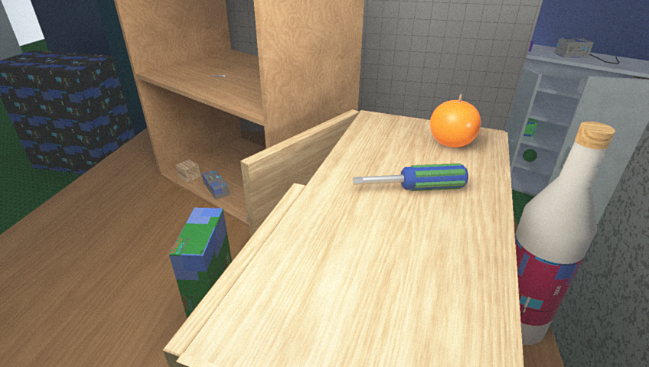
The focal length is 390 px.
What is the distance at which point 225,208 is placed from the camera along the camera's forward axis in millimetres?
765

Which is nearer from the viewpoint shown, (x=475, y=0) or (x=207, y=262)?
(x=207, y=262)

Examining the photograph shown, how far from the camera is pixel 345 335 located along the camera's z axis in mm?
271

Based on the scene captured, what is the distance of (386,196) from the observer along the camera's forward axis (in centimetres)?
41.1

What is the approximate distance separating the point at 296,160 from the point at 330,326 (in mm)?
289

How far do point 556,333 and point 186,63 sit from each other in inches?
50.34

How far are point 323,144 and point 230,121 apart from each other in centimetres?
48.1

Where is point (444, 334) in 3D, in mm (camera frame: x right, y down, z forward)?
(83, 105, 272)

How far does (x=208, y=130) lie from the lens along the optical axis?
0.929 m

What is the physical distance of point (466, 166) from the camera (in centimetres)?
46.5

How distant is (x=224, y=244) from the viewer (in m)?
0.496

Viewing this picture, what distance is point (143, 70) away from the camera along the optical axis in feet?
2.481

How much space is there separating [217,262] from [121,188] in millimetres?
483

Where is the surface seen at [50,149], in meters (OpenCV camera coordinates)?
(-1.529, -0.190, 2.190)

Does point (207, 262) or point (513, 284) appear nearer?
point (513, 284)

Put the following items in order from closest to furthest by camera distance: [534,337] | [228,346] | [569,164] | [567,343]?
1. [228,346]
2. [569,164]
3. [534,337]
4. [567,343]

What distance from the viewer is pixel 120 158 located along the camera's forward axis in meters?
0.942
